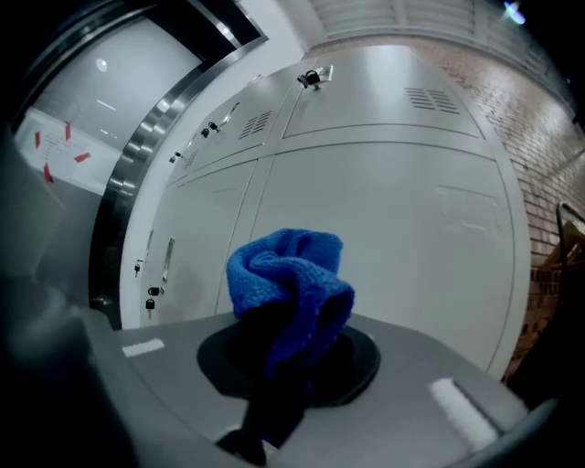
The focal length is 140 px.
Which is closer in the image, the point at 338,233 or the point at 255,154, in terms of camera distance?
the point at 338,233

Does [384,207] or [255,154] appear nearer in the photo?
[384,207]

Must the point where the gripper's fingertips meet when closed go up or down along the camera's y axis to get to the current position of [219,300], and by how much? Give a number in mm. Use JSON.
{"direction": "down", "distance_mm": 29}

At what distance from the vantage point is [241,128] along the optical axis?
24.8 centimetres

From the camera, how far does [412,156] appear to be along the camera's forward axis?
93 mm

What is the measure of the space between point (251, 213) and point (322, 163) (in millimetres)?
96

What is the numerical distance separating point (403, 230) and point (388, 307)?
57 millimetres

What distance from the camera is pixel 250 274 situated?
6.6 cm

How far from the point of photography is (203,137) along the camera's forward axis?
380mm

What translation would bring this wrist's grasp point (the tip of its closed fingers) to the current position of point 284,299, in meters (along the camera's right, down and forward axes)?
(0.003, -0.022, -0.045)

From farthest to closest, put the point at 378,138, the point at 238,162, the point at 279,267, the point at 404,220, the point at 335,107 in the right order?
the point at 238,162 > the point at 335,107 > the point at 378,138 > the point at 404,220 > the point at 279,267

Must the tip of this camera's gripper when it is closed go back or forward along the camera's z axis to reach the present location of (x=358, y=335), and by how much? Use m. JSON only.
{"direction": "back", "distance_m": 0.052}

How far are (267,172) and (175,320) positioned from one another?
31.4cm

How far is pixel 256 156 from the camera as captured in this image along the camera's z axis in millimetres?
187

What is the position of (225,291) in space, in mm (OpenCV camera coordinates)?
(-80, 69, 147)

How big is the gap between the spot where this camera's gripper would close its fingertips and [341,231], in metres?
0.071

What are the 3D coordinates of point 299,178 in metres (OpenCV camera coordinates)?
(0.006, -0.058, 0.140)

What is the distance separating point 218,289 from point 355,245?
163 millimetres

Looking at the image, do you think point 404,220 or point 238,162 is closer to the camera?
point 404,220

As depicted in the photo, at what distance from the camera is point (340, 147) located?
128 mm

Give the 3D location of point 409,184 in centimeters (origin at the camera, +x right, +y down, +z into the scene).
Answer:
(9.5, -4.1, 9.1)

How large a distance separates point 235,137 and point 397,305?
361 millimetres

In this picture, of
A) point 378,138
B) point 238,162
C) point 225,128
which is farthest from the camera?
point 225,128

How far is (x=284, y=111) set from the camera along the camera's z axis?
0.194 m

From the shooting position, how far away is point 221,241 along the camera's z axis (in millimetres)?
171

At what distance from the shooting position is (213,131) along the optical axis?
1.135ft

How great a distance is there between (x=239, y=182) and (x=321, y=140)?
0.125m
